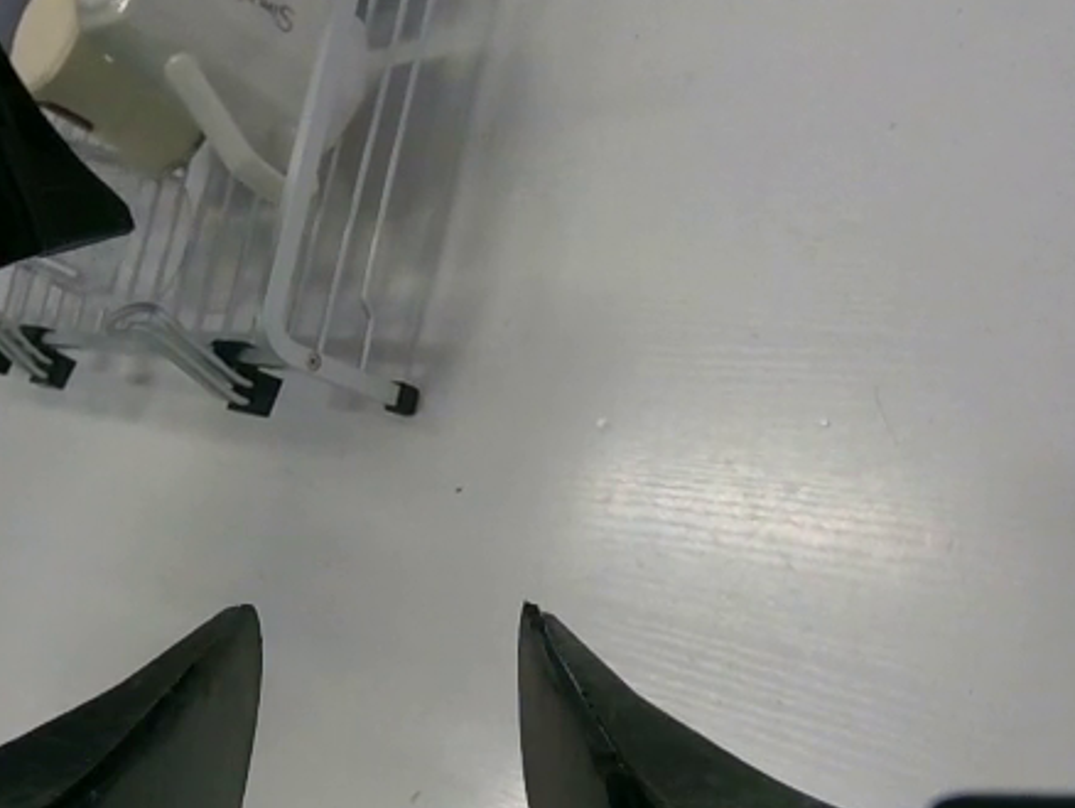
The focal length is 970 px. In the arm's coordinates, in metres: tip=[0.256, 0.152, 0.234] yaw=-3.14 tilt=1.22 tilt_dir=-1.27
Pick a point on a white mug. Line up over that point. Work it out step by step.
White mug: at (195, 11)
Spot straight below the gripper: (837, 692)
Offset right in the image ≈ -0.175 m
Offset up in the image ≈ 0.264 m
Image right, in the arm's axes = (cos(yaw), sin(yaw)) = (cos(-3.14), sin(-3.14)) = (-1.000, -0.002)
Image up, in the arm's axes = (-sin(yaw), cos(yaw)) = (0.002, -1.000)
Move = offset right × image right + offset up × image up = -0.175 × (-1.000, -0.002) + 0.264 × (0.002, -1.000) = (0.176, -0.264) m
New position = tip + move = (0.256, 0.152) + (0.176, -0.264) = (0.432, -0.112) m
Length of the move = √(0.176² + (-0.264)²) = 0.317 m
Lined up already (within 0.02 m)? 0.317 ≥ 0.02, so no
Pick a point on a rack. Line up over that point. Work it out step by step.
Rack: at (239, 288)
Spot straight below the gripper: (837, 692)
Offset right in the image ≈ -0.305 m
Offset up in the image ≈ 0.237 m
Image right, in the arm's axes = (cos(yaw), sin(yaw)) = (cos(-3.14), sin(-3.14)) = (-1.000, -0.002)
Image up, in the arm's axes = (-sin(yaw), cos(yaw)) = (0.002, -1.000)
Move = offset right × image right + offset up × image up = -0.305 × (-1.000, -0.002) + 0.237 × (0.002, -1.000) = (0.305, -0.236) m
New position = tip + move = (0.256, 0.152) + (0.305, -0.236) = (0.561, -0.084) m
Length of the move = √(0.305² + (-0.236)²) = 0.386 m
Lined up already (within 0.02 m)? 0.386 ≥ 0.02, so no
